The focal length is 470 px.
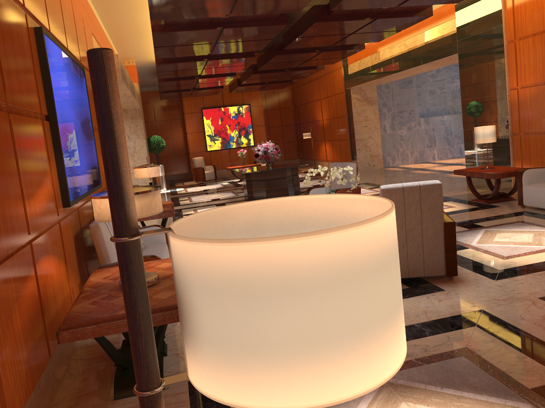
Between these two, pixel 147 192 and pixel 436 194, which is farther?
pixel 436 194

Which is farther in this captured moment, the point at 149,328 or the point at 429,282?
the point at 429,282

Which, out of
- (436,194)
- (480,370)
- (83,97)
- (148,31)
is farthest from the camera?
(148,31)

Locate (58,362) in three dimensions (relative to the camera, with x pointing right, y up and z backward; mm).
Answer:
(-1504, -1247, -3320)

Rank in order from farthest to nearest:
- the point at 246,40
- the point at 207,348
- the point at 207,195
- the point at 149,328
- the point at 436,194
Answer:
the point at 207,195
the point at 246,40
the point at 436,194
the point at 149,328
the point at 207,348

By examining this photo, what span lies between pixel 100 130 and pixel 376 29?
9095mm

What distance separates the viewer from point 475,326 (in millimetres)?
3404

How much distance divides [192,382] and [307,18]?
822cm

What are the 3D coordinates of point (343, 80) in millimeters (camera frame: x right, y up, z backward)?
(2363, 3514, -15801)

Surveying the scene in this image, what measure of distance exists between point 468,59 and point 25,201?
8.69m

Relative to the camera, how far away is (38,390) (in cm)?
281

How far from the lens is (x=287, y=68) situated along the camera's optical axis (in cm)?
1361

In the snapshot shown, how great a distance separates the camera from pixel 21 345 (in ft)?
8.20

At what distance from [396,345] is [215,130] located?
18.8 metres

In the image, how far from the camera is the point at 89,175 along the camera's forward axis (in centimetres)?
501

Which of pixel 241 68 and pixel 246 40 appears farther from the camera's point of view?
pixel 241 68

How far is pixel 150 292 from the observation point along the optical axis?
308 centimetres

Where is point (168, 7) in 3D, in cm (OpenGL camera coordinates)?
(-132, 226, -598)

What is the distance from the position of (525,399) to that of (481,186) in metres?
7.50

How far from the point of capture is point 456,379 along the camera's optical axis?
2.76m

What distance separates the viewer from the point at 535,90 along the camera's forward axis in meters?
7.77

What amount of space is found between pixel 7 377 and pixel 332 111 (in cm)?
1562

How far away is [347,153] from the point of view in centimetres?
1623
